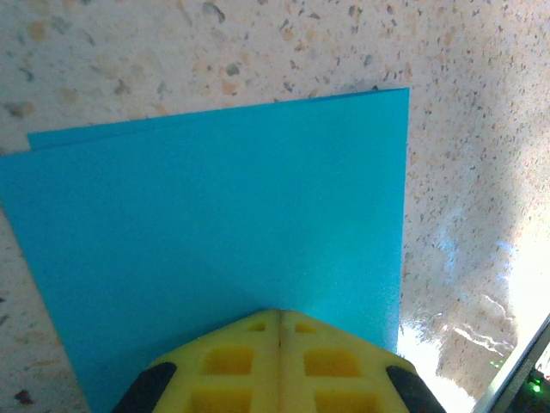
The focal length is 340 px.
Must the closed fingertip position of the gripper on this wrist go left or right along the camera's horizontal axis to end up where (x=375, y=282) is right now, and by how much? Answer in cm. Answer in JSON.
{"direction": "right", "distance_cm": 3.5}

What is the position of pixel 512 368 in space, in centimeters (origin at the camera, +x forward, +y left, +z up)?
(32.9, -23.6, -16.1)

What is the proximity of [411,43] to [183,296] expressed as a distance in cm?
9.5

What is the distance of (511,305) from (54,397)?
0.304m

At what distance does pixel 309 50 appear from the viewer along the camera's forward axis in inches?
3.04

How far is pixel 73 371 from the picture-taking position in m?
0.063

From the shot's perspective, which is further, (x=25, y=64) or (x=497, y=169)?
(x=497, y=169)

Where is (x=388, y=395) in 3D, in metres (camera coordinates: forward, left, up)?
(0.055, -0.019, -0.032)

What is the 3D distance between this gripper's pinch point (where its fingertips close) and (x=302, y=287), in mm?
13

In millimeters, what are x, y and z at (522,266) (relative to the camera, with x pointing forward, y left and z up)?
(249, -187, -45)

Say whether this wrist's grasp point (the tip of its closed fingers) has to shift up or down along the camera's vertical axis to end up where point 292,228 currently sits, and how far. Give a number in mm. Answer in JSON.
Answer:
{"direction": "up", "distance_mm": 29}

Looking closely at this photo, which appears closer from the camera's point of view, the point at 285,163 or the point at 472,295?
the point at 285,163

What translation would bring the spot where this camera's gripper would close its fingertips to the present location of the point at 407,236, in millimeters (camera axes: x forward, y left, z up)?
(35, -50, 23)

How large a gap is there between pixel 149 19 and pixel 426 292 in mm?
151

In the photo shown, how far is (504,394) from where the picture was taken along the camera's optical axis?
1.096 feet

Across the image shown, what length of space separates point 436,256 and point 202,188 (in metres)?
0.122

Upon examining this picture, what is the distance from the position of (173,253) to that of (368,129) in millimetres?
62

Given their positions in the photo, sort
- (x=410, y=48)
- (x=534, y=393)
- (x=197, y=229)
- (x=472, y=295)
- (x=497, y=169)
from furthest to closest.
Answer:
(x=534, y=393) → (x=472, y=295) → (x=497, y=169) → (x=410, y=48) → (x=197, y=229)

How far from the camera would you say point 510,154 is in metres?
0.173

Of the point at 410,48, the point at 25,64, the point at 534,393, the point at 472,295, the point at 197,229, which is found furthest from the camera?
the point at 534,393

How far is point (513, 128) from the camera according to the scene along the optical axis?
0.168m

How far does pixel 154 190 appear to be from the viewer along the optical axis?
0.062 metres

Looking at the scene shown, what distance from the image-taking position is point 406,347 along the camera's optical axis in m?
0.156

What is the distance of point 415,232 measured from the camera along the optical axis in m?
0.132

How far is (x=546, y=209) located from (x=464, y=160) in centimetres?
16.6

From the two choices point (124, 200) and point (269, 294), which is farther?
point (269, 294)

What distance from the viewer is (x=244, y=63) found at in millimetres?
68
